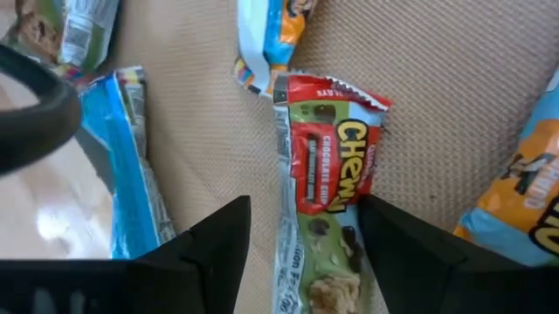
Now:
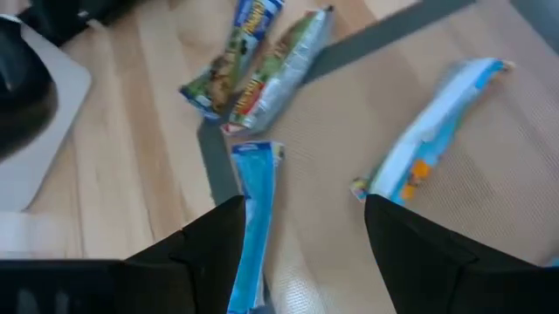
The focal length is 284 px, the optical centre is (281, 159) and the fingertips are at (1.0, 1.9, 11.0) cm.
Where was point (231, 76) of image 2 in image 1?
[42, 9]
